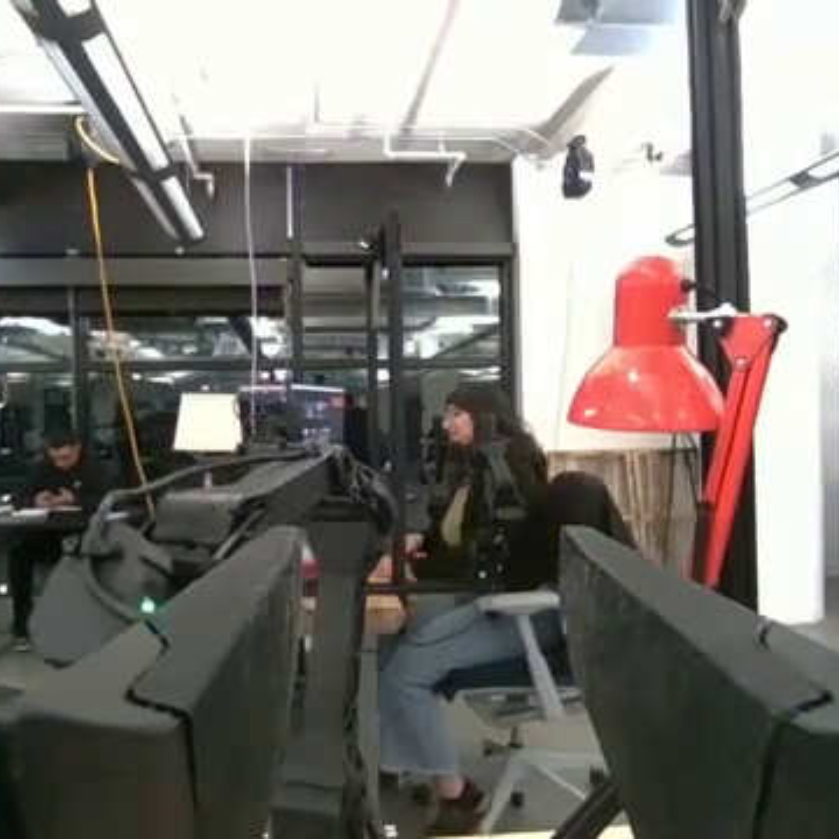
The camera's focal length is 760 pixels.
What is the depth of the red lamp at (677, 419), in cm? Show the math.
Actual size ~ 13.2 cm
Opposite edges: (576, 393), (750, 438)
Size in the image = sqrt((750 - 576)**2 + (438 - 393)**2) = 180 px
Distance = focal length * actual size / size in the image = 760 * 13.2 / 180 = 55.7 cm
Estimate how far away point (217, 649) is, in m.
0.07
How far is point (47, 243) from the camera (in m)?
5.03
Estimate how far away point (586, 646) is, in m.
0.10
